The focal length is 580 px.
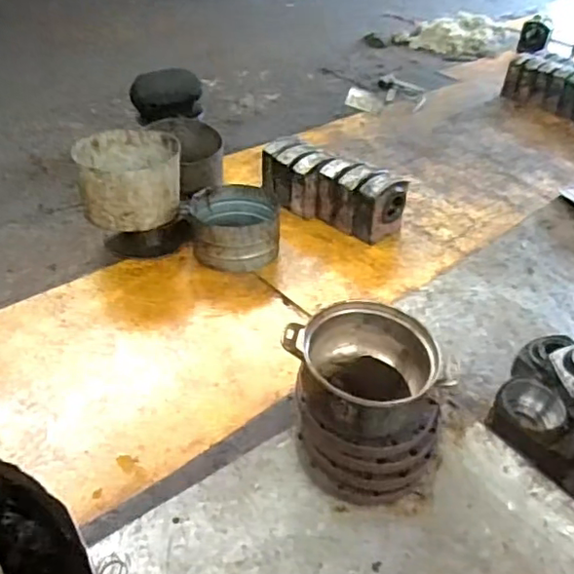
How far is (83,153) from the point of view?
172.3 cm

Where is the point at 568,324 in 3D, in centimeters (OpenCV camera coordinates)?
(79.0, 10.4, 163.4)

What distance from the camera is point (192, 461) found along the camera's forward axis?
1153 mm

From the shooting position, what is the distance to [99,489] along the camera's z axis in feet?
3.68

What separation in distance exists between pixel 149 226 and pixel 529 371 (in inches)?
42.19

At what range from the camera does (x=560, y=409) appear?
127.1 cm

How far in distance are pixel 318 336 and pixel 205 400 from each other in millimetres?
350

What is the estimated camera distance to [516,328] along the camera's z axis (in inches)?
62.80

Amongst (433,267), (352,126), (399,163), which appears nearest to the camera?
(433,267)

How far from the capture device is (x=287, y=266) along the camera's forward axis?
1754mm

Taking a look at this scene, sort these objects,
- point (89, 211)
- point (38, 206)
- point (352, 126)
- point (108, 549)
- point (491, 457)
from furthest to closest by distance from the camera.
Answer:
point (352, 126)
point (38, 206)
point (89, 211)
point (491, 457)
point (108, 549)

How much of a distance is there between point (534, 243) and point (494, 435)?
0.92 m

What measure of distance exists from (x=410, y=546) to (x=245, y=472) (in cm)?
33.5

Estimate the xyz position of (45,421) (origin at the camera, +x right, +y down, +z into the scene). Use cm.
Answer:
(-52.9, 29.4, 126.1)

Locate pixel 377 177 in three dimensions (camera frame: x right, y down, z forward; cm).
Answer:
(28.3, -34.1, 181.5)

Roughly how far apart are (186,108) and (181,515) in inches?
69.82

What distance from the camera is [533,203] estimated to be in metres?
2.13

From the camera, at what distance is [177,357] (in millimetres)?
1436

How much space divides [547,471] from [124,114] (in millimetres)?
2269

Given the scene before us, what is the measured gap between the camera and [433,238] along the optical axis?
1.94 meters

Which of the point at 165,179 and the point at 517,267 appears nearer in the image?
the point at 165,179

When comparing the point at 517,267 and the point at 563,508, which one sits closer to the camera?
the point at 563,508

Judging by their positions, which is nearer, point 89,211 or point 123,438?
point 123,438
